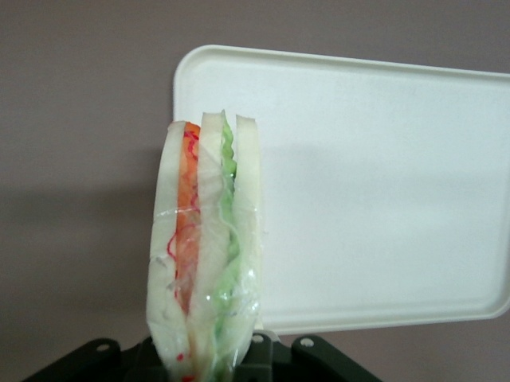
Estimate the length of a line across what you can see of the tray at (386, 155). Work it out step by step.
Real size ≈ 27.1 cm
Edge pixels: (341, 58), (341, 329)
Apparent size = 329 − 58 = 271 px
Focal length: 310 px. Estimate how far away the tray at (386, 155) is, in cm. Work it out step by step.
Depth = focal length × real size / apparent size = 310 × 27.1 / 271 = 31.0 cm
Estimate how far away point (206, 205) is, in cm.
11.3
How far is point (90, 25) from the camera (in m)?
0.251
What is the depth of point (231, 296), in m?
0.101
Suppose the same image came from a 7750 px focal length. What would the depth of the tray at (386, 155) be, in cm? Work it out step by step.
Depth = focal length × real size / apparent size = 7750 × 27.1 / 271 = 775.0 cm
